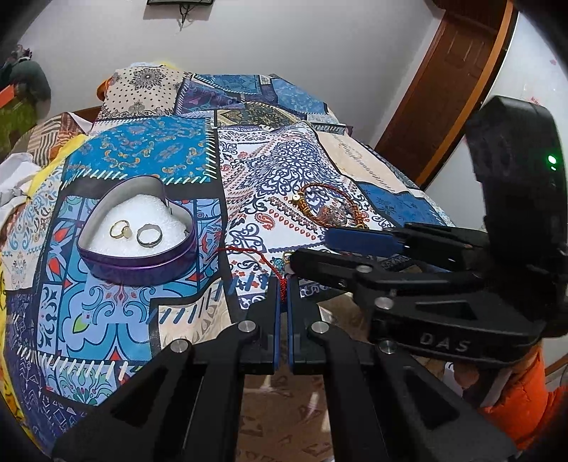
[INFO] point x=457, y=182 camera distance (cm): 93
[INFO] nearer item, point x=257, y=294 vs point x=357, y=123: point x=257, y=294
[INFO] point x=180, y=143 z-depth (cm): 26
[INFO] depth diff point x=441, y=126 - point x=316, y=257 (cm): 121
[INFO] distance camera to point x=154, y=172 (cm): 23
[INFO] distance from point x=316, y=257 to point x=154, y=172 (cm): 22
